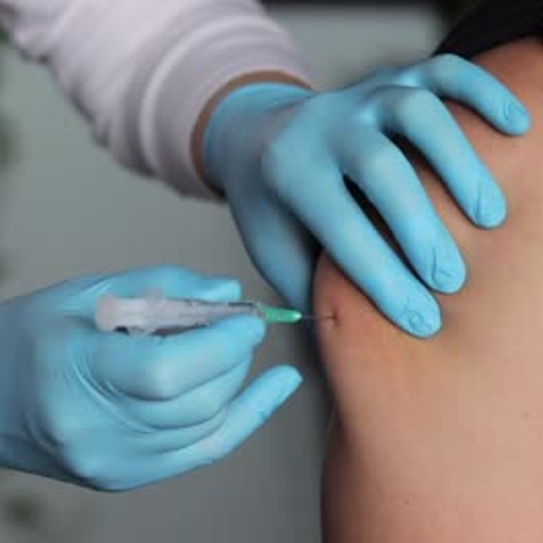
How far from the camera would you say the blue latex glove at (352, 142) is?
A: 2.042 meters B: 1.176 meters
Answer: B
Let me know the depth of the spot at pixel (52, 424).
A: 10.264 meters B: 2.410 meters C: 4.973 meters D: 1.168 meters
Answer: D
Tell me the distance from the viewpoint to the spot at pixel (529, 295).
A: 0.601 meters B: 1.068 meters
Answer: B
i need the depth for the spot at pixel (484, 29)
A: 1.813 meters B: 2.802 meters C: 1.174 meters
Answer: C
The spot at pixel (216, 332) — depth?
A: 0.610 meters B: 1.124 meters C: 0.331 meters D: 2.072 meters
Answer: B
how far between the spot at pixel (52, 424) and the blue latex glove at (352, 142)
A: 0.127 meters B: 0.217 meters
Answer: B
